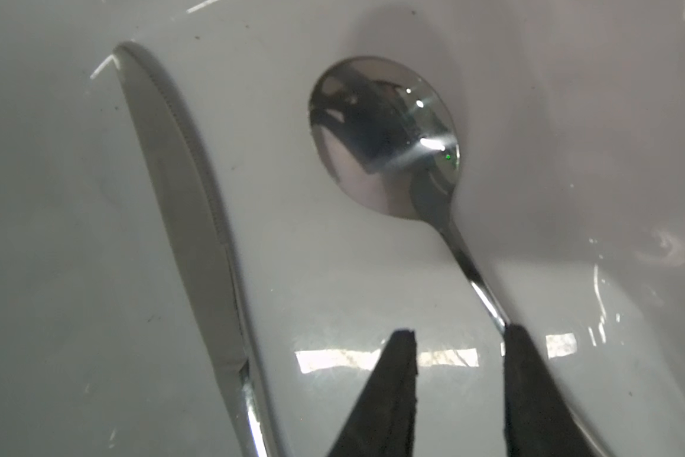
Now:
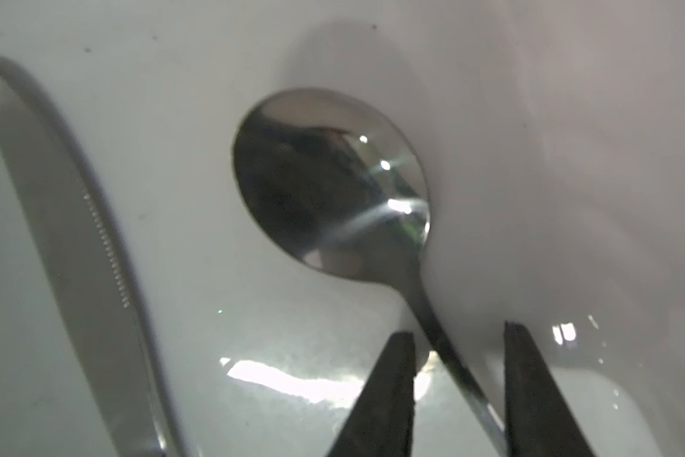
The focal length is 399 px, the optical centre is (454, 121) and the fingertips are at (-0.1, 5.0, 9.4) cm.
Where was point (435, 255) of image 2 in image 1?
[463, 194]
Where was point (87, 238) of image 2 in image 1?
[192, 186]
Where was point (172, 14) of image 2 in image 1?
[261, 7]
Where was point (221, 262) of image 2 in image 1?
[294, 204]
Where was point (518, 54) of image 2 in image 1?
[525, 28]
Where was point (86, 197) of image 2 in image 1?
[190, 154]
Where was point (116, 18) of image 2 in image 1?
[220, 11]
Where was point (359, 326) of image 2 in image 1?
[401, 257]
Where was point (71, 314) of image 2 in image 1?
[179, 248]
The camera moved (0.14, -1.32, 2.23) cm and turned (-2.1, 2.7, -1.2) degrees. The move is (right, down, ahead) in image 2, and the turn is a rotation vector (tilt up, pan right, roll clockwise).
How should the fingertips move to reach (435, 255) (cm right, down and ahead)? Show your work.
In image 1: (463, 194)
Lens distortion: small
With the camera's turn undone = (463, 194) rotated by (2.1, -2.7, 1.2) degrees = (443, 179)
Parallax in y = 179 - 255 = -76 px
Pixels from centre = 179 - 121 = 58 px
Depth = (focal length * move down - pixels from centre * move ahead) / parallax = (399 * (-1.32) - 58 * 2.23) / (-76) = (-526.68 - 129.34) / (-76) = -656.02 / (-76) = 8.6 cm
Right of the camera ~ -0.4 cm
Down from the camera ~ 2.7 cm
From the fingertips = (right, down, depth) - fingertips = (-0.4, 2.7, 8.6) - (-0.1, 5.0, 9.4) = (-0.3, -2.3, -0.8) cm
Between the fingers? no
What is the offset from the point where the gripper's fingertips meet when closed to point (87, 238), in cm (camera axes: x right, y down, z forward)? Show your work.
In image 1: (192, 186)
Lens distortion: small
With the camera's turn undone = (192, 186) rotated by (2.1, -2.7, 1.2) degrees = (164, 167)
Parallax in x = 164 - 87 = 77 px
Pixels from centre = 164 - 454 = -290 px
Depth = (focal length * move right - pixels from centre * move ahead) / parallax = (399 * 0.14 - (-290) * 2.23) / 77 = (55.86 - (-646.7)) / 77 = 702.56 / 77 = 9.1 cm
Right of the camera ~ -8.4 cm
Down from the camera ~ 2.5 cm
From the fingertips = (right, down, depth) - fingertips = (-8.4, 2.5, 9.1) - (-0.1, 5.0, 9.4) = (-8.3, -2.5, -0.3) cm
Between the fingers? no
